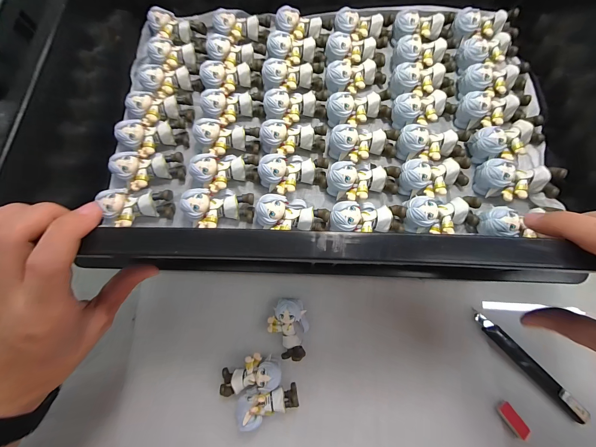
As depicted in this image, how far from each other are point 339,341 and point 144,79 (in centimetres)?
35.3

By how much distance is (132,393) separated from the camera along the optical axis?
287 mm

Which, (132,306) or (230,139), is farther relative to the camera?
(132,306)

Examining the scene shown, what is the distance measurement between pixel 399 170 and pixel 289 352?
0.716 ft

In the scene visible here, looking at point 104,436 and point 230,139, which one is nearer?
point 230,139

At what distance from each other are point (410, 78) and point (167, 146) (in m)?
0.252

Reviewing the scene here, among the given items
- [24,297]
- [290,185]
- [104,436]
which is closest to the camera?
[24,297]

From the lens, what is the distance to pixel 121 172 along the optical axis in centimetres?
22.8

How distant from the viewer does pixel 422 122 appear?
9.56 inches

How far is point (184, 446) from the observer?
0.276 meters

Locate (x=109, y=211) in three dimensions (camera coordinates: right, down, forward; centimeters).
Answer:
(-16.2, -1.0, 21.8)

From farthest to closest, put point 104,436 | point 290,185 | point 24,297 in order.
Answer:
point 104,436 > point 290,185 > point 24,297

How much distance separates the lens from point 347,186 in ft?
0.728

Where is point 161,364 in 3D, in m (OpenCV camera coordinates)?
(-0.161, 0.167, 0.300)

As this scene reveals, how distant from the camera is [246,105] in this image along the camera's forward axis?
25.4 cm

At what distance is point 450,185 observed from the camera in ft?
0.785

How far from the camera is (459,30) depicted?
270 mm

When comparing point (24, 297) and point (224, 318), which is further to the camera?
point (224, 318)

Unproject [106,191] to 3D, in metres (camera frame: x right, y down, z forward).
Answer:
(-0.165, -0.028, 0.219)

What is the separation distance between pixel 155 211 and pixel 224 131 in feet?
0.321

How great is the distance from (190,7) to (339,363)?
443mm

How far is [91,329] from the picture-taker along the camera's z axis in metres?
0.174

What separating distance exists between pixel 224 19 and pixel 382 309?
1.220 ft
